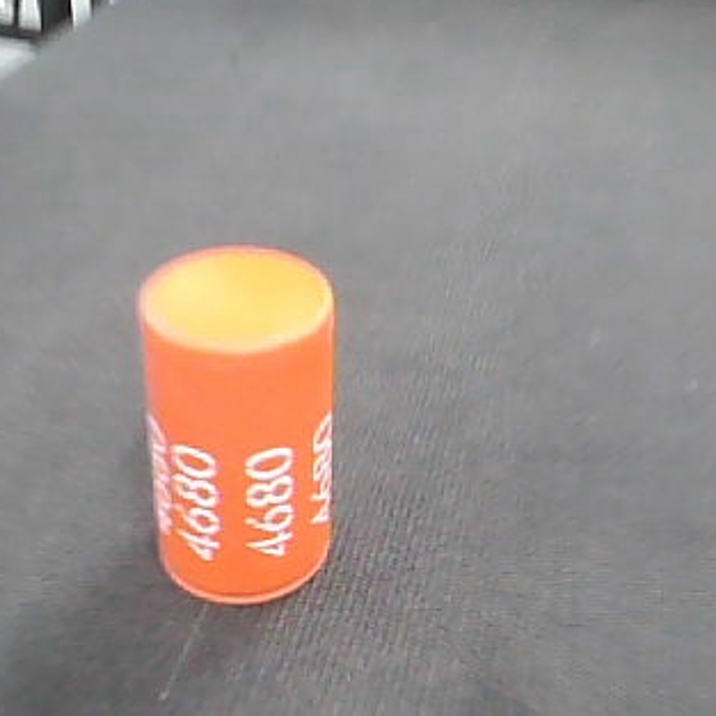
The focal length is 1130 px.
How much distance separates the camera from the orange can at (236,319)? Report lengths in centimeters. 23.6 centimeters
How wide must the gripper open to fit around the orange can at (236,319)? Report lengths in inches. 1.6 inches
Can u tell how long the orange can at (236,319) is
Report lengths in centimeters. 8.5 centimeters
